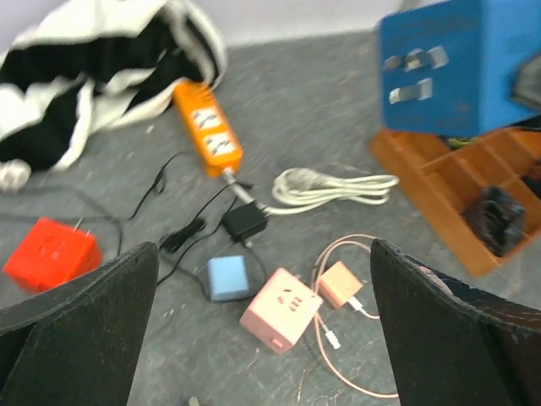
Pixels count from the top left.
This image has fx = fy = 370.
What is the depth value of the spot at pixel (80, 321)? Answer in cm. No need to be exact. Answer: ~9 cm
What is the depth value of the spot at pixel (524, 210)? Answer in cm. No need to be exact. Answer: ~53 cm
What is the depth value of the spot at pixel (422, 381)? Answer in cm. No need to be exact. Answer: ~10 cm
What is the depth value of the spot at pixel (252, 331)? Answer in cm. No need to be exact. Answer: ~40 cm
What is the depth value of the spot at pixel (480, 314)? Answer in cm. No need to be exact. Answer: ~8 cm
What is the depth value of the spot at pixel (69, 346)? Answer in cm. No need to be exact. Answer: ~8 cm
